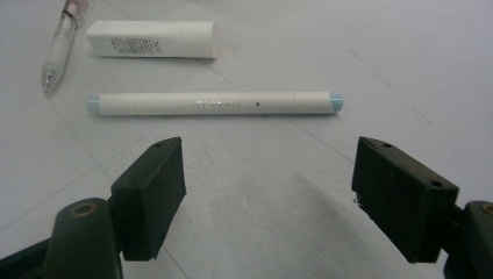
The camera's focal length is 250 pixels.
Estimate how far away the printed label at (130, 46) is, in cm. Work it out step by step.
True size ≈ 3.5 cm
Opposite edges: (113, 46), (161, 46)
Size in pixels = 161 - 113 = 48 px
Distance = focal length × true size / size in pixels = 250 × 3.5 / 48 = 18.2 cm
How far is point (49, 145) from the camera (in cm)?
13.9
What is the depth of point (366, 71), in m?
0.176
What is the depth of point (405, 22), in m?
0.214
